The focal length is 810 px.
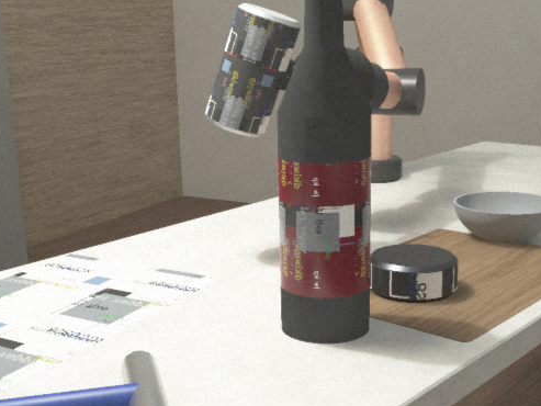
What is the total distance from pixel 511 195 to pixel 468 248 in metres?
0.127

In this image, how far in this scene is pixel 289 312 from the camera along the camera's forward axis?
67.4cm

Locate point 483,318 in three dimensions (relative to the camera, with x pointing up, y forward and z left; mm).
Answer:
(-101, 709, -186)

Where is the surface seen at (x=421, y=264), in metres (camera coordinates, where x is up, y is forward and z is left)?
(-0.057, 0.748, -0.139)

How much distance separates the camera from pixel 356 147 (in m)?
0.635

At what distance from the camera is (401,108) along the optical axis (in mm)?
1058

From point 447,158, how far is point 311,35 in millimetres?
905

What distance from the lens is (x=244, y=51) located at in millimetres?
806

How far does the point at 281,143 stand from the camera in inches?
25.57

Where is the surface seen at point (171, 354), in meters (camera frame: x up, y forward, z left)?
(-0.122, 0.647, 0.080)

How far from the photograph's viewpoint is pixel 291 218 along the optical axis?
2.141ft

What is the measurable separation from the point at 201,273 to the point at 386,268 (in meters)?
0.208

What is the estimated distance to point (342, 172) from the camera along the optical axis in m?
0.633

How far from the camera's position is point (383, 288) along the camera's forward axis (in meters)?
0.758

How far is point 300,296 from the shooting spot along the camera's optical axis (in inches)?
26.05
